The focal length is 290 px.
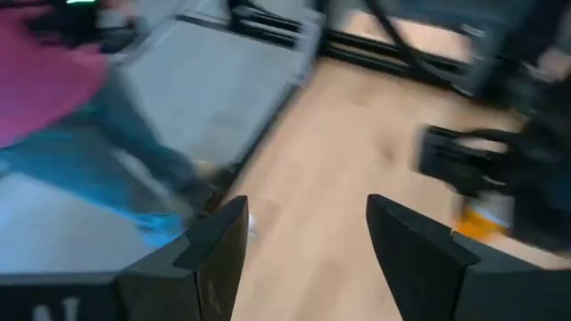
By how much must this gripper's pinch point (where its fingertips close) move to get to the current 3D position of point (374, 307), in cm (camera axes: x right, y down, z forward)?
(11.3, 18.8, 28.7)

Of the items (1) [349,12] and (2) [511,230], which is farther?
(1) [349,12]

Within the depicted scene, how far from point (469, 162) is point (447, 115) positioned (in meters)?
0.350

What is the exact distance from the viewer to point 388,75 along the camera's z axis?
62.1cm

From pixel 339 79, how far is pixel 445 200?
325 mm

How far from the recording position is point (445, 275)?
0.212 ft

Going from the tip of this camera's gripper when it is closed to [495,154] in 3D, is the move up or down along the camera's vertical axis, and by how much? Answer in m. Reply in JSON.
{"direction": "up", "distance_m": 0.021}

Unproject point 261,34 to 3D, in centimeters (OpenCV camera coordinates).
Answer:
(-6.1, -32.5, 75.2)

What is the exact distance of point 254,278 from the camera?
1.429 ft

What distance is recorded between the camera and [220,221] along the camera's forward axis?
0.081 m

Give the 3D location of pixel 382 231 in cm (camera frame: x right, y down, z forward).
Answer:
(3.3, 2.5, 9.7)

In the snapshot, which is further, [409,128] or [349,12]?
[349,12]

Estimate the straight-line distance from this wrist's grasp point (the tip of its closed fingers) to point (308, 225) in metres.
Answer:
0.372

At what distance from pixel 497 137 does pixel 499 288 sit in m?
0.252

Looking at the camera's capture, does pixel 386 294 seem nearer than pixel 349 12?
Yes

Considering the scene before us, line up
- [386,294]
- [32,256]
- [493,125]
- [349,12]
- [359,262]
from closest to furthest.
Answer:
[386,294] → [359,262] → [493,125] → [349,12] → [32,256]

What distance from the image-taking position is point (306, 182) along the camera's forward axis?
1.676 ft

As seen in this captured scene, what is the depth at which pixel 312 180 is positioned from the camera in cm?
51.1

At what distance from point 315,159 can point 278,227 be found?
0.144 m

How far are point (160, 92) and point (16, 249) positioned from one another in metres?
0.926

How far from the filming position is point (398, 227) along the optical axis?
3.38 inches

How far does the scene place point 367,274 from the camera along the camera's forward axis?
0.420 meters

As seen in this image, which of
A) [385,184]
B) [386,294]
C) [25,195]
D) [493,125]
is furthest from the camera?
[25,195]

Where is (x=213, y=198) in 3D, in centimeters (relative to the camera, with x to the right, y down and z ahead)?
(-11.9, 6.7, 48.0)

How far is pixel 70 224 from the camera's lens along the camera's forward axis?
1.260 m

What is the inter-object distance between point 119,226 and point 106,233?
0.192ft

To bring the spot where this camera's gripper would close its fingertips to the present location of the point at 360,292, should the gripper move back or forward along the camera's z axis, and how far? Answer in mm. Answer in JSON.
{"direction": "forward", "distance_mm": 299}
